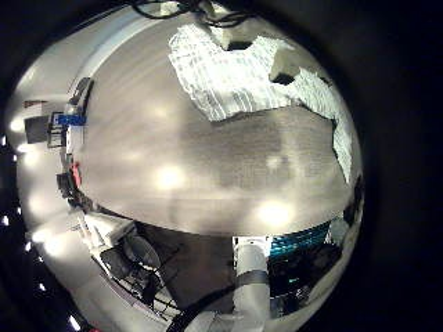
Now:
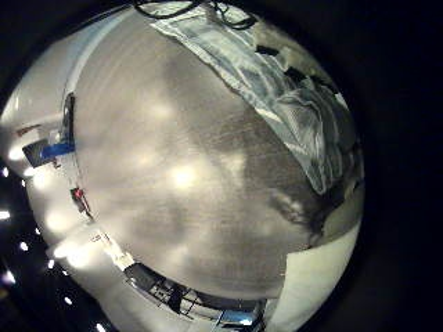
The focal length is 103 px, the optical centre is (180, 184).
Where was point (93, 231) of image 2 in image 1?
[75, 220]
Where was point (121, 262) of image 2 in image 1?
[98, 251]
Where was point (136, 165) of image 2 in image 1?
[148, 121]
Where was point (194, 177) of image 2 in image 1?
[173, 122]
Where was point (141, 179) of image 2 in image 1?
[149, 128]
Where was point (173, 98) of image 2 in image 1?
[171, 96]
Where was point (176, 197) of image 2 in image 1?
[165, 132]
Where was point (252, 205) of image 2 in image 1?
[194, 130]
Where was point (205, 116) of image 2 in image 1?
[180, 103]
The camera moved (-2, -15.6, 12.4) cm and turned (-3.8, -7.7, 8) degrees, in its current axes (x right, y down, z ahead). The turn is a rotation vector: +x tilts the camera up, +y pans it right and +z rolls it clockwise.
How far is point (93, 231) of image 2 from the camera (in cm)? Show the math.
Match in image 1: (75, 220)
Lens distortion: too large to triangulate
Depth ≈ 318.7 cm
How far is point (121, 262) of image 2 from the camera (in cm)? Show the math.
Match in image 1: (98, 251)
Lens distortion: too large to triangulate
Depth ≈ 144.7 cm
